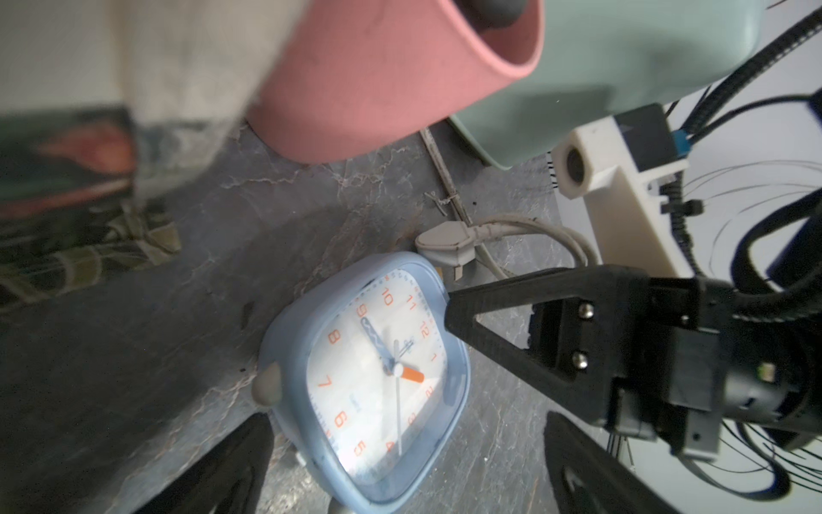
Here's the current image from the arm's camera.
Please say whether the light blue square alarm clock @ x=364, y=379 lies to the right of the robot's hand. no
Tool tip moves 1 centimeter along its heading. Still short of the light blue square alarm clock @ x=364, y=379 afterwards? yes
